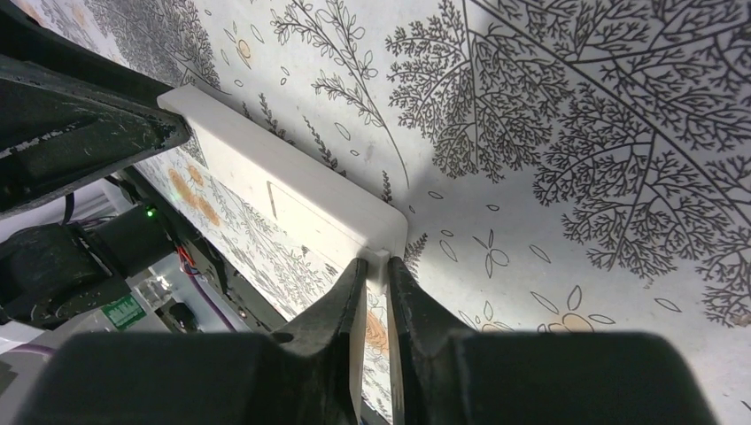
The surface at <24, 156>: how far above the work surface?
8.3cm.
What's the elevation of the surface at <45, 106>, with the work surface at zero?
6.6cm.
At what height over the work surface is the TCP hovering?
1.6cm.
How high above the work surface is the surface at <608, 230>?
0.0cm.
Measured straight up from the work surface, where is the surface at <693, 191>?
0.0cm.
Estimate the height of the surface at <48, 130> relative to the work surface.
7.0cm.
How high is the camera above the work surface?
9.0cm.
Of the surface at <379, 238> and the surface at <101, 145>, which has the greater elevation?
The surface at <101, 145>.
